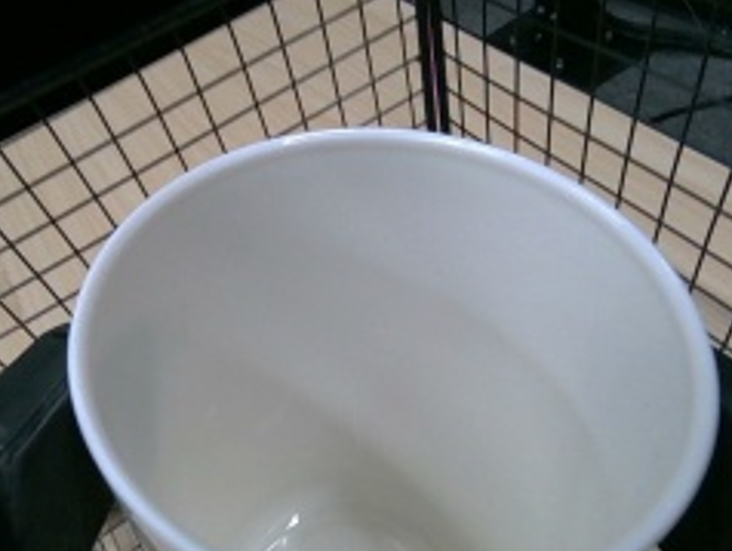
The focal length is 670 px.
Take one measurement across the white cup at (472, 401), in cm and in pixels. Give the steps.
Physical size ≈ 6.4 cm
Edges: (75, 401), (715, 401)
Size in the image = 715 - 75 = 640 px
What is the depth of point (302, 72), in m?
0.430
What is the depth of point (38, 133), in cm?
45.3
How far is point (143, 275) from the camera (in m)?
0.084
